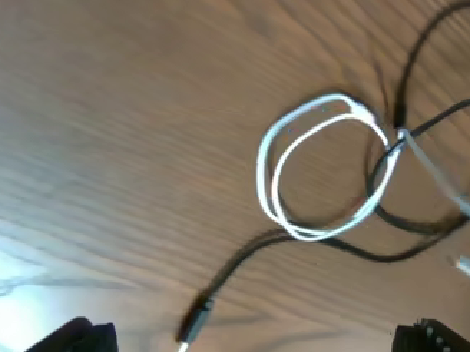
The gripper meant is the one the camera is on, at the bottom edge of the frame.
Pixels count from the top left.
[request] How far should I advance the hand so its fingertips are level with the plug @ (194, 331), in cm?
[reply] 18.0 cm
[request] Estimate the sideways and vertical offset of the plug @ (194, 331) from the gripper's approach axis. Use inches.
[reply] left 1.8 in, down 6.7 in
